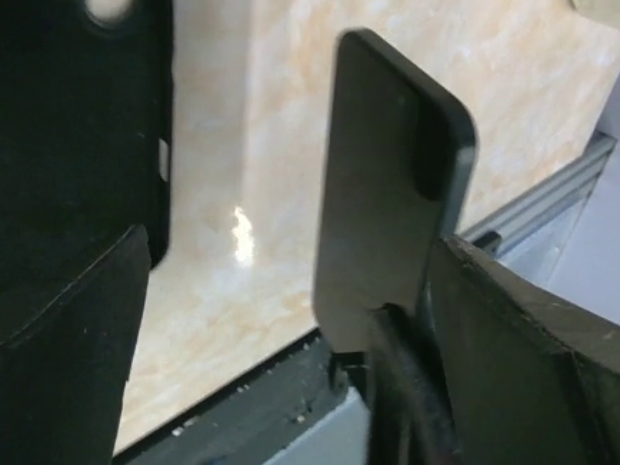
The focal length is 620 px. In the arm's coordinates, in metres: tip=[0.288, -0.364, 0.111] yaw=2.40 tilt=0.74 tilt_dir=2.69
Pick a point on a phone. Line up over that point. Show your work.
Phone: pixel (389, 182)
Where the gripper would land: (99, 95)
Gap right in the image ~ 0.054 m
Gap up in the image ~ -0.016 m
Image right, in the arm's axes = (cos(yaw), sin(yaw)) = (cos(2.40), sin(2.40)) = (-0.737, 0.675)
Image up, in the arm's axes = (-sin(yaw), cos(yaw)) = (-0.675, -0.737)
Move = gap right * image right + gap up * image up = 0.054 * (-0.737, 0.675) + (-0.016) * (-0.675, -0.737) = (-0.029, 0.048) m
New position = tip + move = (0.288, -0.364) + (-0.029, 0.048) = (0.259, -0.316) m
Distance to move = sqrt((-0.029)**2 + 0.048**2) = 0.056 m
Already lined up (within 0.02 m)? 0.056 >= 0.02, so no
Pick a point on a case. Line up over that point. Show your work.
Case: pixel (32, 82)
Where the gripper would land: (99, 95)
Gap right in the image ~ -0.019 m
Gap up in the image ~ 0.014 m
Image right, in the arm's axes = (cos(yaw), sin(yaw)) = (cos(2.40), sin(2.40)) = (-0.737, 0.675)
Image up, in the arm's axes = (-sin(yaw), cos(yaw)) = (-0.675, -0.737)
Move = gap right * image right + gap up * image up = -0.019 * (-0.737, 0.675) + 0.014 * (-0.675, -0.737) = (0.005, -0.023) m
New position = tip + move = (0.288, -0.364) + (0.005, -0.023) = (0.293, -0.387) m
Distance to move = sqrt(0.005**2 + (-0.023)**2) = 0.024 m
Already lined up (within 0.02 m)? 0.024 >= 0.02, so no
